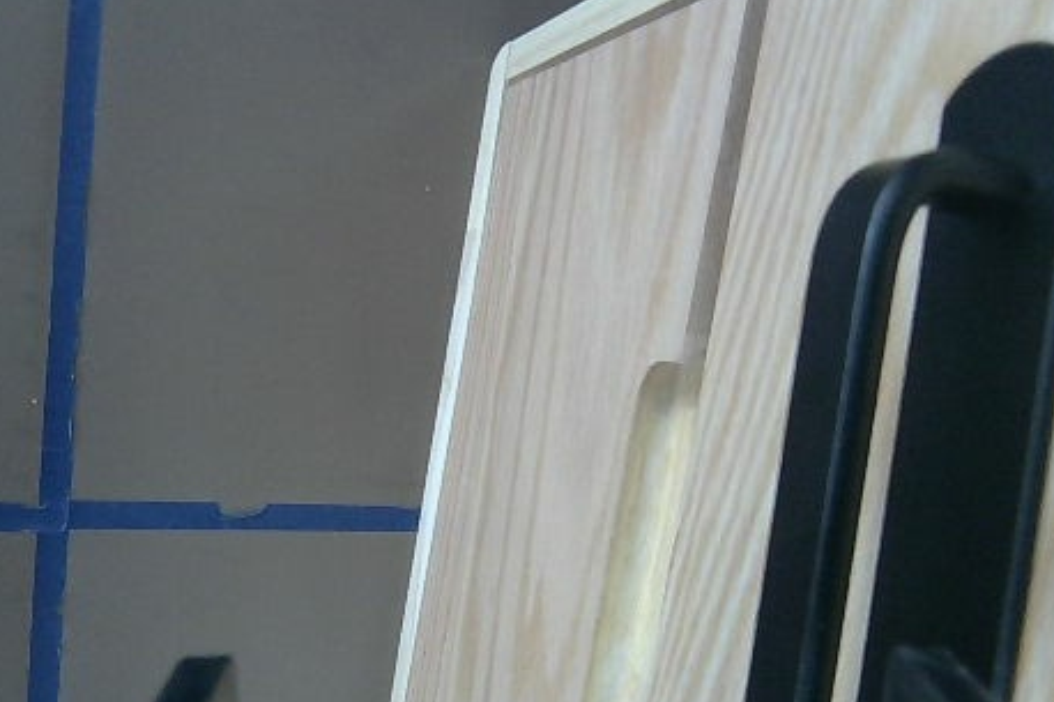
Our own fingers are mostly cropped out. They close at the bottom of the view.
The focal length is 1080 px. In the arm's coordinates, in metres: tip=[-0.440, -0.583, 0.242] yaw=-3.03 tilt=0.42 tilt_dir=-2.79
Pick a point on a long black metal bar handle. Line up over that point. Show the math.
Long black metal bar handle: at (976, 182)
Where the gripper would land: (261, 470)
Offset right in the image: about 0.066 m
Offset up in the image: about 0.073 m
Image right, in the arm's axes = (cos(yaw), sin(yaw)) = (cos(-3.03), sin(-3.03)) = (-0.994, -0.111)
Image up, in the arm's axes = (-sin(yaw), cos(yaw)) = (0.111, -0.994)
Move = offset right * image right + offset up * image up = 0.066 * (-0.994, -0.111) + 0.073 * (0.111, -0.994) = (-0.058, -0.080) m
Target = tip + move = (-0.440, -0.583) + (-0.058, -0.080) = (-0.498, -0.663) m
Length of the move = sqrt((-0.058)^2 + (-0.080)^2) = 0.099 m
Lined up before moving (within 0.02 m)? 0.099 >= 0.02, so no
